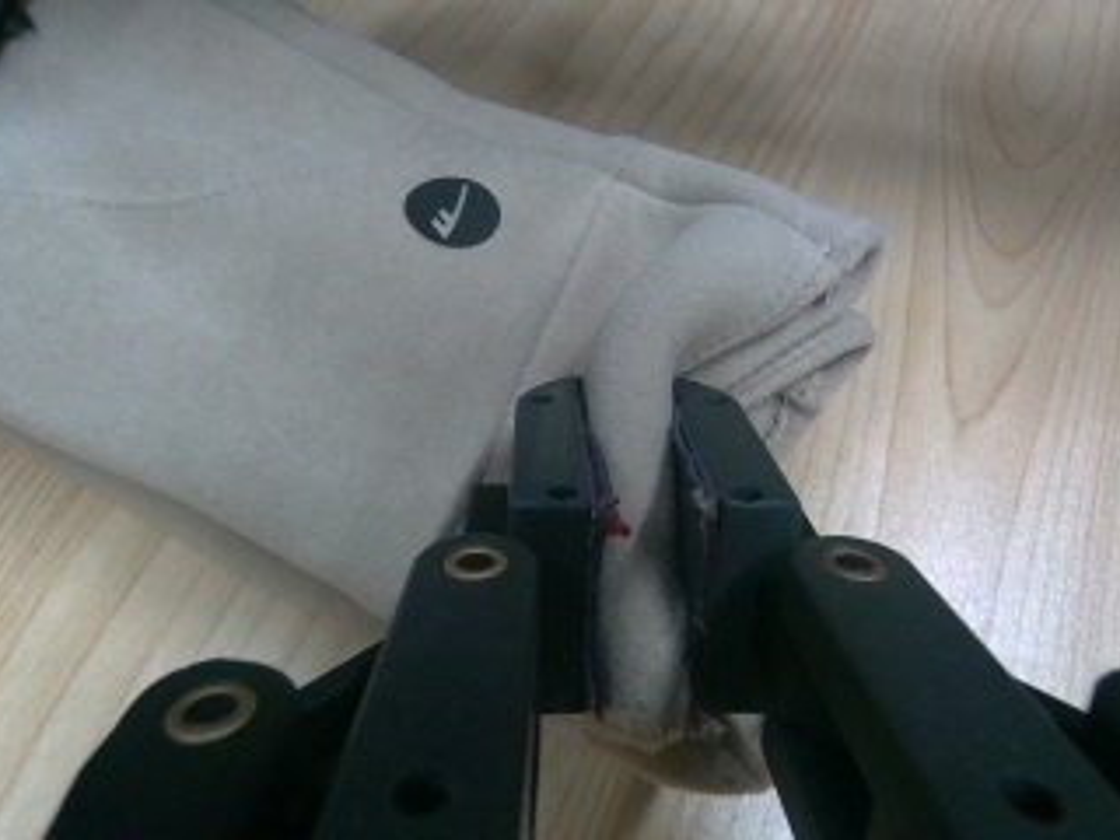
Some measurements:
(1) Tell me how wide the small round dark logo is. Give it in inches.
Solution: 0.7
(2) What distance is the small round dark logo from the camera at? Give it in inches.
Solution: 5.6
